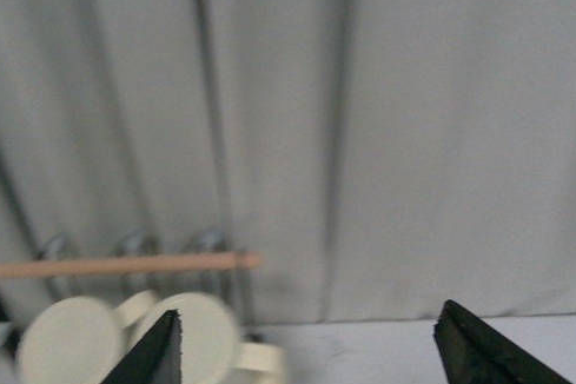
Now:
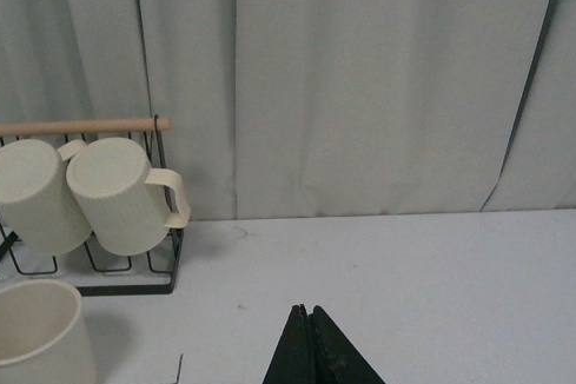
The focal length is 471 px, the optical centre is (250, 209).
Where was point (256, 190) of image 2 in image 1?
[353, 297]
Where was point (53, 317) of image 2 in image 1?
out of view
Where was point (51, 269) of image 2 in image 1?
out of view
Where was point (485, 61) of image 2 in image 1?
out of view
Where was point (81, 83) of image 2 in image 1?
[139, 191]
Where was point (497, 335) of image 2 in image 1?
out of view
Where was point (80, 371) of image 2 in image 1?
out of view
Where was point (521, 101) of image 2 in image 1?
out of view
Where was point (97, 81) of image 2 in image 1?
[160, 194]
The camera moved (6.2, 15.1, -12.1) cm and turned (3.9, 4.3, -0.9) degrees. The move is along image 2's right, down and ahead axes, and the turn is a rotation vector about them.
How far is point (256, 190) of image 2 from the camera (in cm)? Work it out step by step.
Same point in image 1: (353, 297)
Lens distortion: small
Without the rotation = (353, 297) rotated by (-3.9, -4.3, 0.9) degrees = (316, 331)
Parallax in y = 331 - 190 = 141 px
Pixels from centre = 331 - 209 = 122 px
Depth = (focal length × move down - pixels from centre × move ahead) / parallax = (471 × 15.1 - 122 × (-12.1)) / 141 = (7112.1 - (-1476.2)) / 141 = 8588.3 / 141 = 60.9 cm
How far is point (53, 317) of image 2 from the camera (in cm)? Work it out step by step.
Same point in image 1: out of view, so can't triangulate
Depth by eye ≈ 39.8 cm
